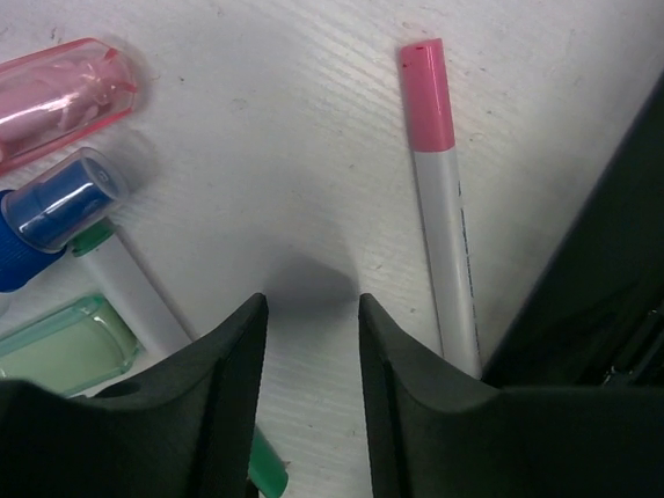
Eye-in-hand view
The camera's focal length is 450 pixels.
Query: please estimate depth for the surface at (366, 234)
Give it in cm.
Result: 14.8 cm
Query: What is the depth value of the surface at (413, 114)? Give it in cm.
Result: 13.4 cm
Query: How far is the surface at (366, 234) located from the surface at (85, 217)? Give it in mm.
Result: 82 mm
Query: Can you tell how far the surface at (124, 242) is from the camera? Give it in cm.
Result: 13.9 cm
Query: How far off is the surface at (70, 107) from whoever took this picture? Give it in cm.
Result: 11.3 cm
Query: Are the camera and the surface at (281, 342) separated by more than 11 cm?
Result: Yes
